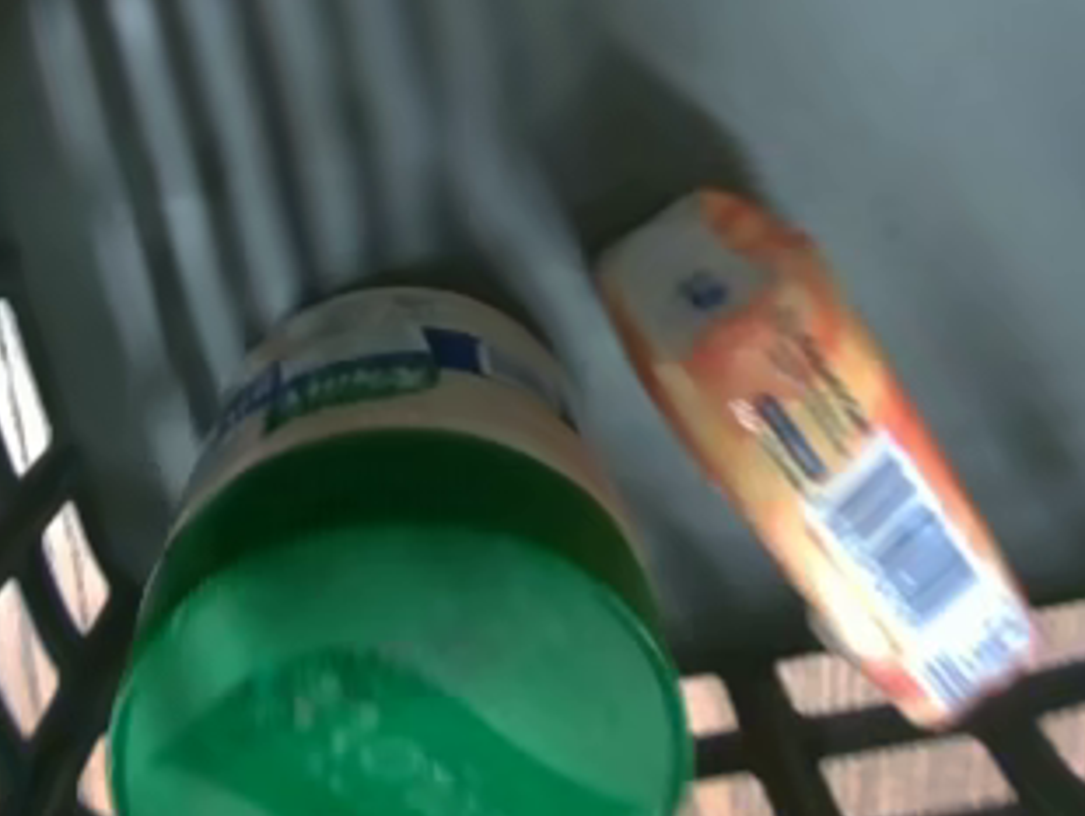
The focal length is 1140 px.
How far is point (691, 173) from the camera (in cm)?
19.0
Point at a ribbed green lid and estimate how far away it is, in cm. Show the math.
Pixel: (404, 754)
Opposite edges: (123, 692), (672, 685)
Span in pixels = √((672 - 123)² + (692 - 685)²) = 549 px
True span ≈ 5.9 cm
Depth = focal length × true span / span in pixels = 1140 × 5.9 / 549 = 12.3 cm
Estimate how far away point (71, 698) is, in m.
0.17
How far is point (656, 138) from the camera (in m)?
0.19
